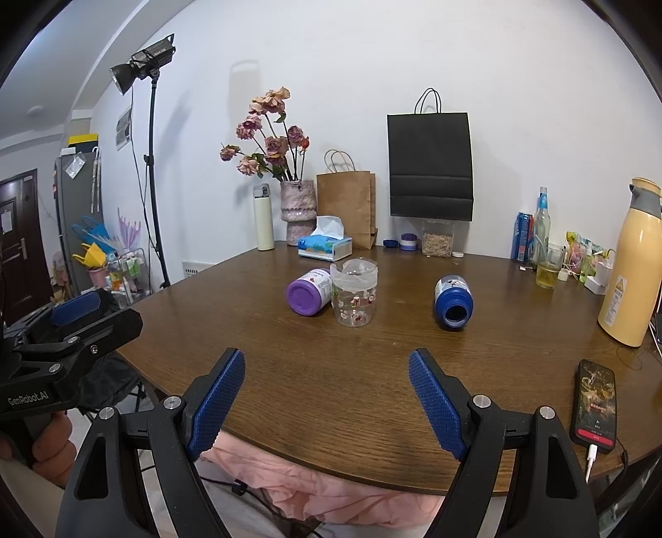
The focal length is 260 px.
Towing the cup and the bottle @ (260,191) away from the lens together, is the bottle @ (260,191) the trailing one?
No.

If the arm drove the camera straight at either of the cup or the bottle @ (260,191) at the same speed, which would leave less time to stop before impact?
The cup.

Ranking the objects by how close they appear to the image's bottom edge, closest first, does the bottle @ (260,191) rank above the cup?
No.

